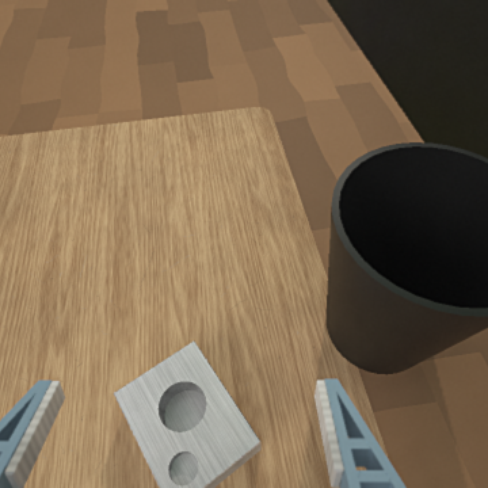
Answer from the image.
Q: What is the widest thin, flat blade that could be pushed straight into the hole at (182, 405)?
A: 24 millimetres
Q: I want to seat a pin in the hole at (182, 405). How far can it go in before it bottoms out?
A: 17 millimetres
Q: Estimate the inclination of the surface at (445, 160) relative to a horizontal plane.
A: 83 deg
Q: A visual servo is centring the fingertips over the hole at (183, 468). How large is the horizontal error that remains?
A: 19 millimetres
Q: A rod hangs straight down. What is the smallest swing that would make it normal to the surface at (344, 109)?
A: 0 deg
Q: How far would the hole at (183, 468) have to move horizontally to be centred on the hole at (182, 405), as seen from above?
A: 27 millimetres
